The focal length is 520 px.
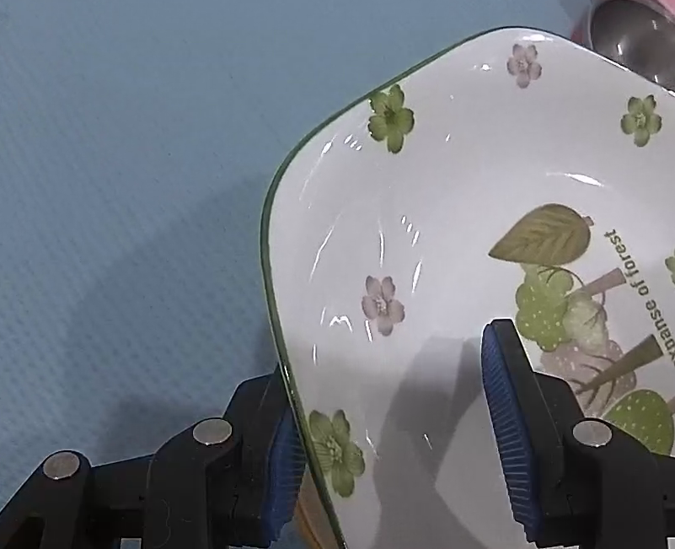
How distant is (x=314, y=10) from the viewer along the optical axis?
236 millimetres

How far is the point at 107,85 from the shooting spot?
0.20 m

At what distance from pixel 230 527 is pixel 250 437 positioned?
0.057ft

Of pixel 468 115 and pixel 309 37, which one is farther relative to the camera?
pixel 309 37

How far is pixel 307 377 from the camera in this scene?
9.7 cm

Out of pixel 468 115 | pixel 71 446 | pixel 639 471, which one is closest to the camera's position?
pixel 639 471

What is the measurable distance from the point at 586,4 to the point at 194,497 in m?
0.36

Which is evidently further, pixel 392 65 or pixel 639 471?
pixel 392 65

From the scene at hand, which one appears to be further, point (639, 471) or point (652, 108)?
point (652, 108)

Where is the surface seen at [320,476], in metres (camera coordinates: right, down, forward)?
(-0.004, 0.037, 0.091)

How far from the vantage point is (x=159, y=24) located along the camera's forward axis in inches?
8.47

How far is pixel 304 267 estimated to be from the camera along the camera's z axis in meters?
0.10

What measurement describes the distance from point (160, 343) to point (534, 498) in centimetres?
15.7

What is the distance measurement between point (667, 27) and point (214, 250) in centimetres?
28.4

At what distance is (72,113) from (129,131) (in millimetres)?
29

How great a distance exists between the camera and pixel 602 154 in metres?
0.14

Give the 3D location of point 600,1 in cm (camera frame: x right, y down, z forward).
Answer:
(14.1, -14.6, 22.5)

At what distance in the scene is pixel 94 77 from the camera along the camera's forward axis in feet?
0.67

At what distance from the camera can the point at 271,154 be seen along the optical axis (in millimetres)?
217

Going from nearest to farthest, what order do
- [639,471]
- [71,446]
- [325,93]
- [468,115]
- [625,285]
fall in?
[639,471] < [468,115] < [625,285] < [71,446] < [325,93]

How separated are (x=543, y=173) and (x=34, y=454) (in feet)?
0.69

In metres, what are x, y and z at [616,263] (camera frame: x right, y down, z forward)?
(0.084, -0.001, 0.141)

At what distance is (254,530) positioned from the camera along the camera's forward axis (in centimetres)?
7.3
